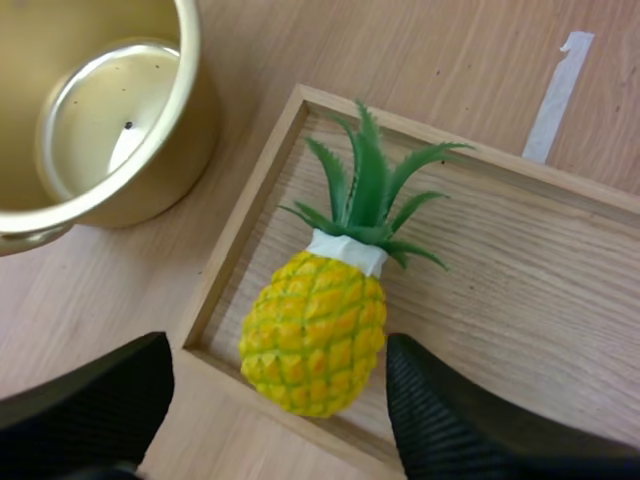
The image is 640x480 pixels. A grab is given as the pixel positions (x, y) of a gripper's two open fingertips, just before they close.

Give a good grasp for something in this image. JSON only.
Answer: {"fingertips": [[264, 255], [415, 297]]}

